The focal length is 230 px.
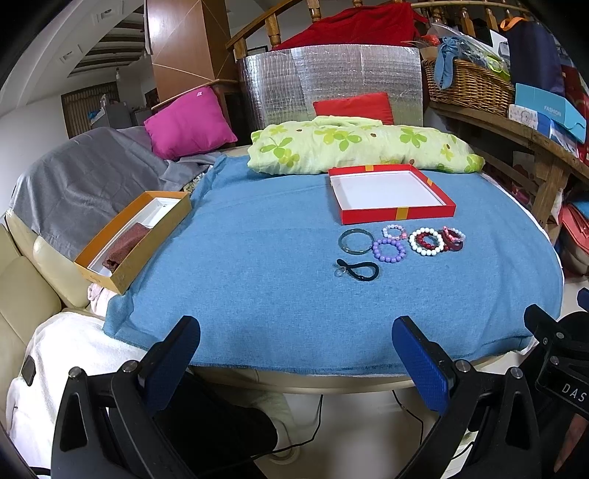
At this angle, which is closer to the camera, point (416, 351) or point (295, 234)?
point (416, 351)

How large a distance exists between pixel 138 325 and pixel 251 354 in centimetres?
24.4

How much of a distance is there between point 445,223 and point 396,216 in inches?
4.58

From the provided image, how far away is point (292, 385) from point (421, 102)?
139.7 centimetres

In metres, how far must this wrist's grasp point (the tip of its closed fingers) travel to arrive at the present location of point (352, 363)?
0.230

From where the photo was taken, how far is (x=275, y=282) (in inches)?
14.43

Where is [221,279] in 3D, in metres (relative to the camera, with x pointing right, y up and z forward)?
(-0.130, -0.048, 0.390)

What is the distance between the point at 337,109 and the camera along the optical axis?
1.005 meters

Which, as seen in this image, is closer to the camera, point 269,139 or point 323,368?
point 323,368

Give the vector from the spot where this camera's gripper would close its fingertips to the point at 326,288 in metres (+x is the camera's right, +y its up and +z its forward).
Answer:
(0.050, -0.020, 0.211)

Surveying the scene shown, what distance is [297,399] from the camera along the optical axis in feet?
1.786

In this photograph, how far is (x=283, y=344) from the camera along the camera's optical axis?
31.8 centimetres

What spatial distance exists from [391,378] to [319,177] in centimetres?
57.3

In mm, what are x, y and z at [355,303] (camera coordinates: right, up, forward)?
(90, -74, 319)

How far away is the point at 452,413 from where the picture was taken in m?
0.040

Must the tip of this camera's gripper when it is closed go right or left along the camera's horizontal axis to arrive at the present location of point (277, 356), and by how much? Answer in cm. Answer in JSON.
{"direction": "left", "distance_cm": 2.6}

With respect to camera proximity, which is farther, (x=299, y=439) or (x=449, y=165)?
(x=449, y=165)

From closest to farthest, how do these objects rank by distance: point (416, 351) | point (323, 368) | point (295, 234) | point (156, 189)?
point (416, 351) < point (323, 368) < point (295, 234) < point (156, 189)

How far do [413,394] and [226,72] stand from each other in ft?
5.385

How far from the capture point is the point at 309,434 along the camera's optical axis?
1.523 feet

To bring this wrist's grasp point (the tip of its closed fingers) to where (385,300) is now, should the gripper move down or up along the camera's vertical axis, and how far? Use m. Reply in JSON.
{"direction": "down", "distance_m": 0.036}

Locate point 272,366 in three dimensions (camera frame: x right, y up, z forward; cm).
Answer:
(-3.3, -17.3, 31.3)

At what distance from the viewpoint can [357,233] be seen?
0.414m

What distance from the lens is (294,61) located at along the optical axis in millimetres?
893

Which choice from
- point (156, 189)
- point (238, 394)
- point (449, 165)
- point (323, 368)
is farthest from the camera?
point (156, 189)

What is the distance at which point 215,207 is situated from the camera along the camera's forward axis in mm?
619

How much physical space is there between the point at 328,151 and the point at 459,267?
50.0cm
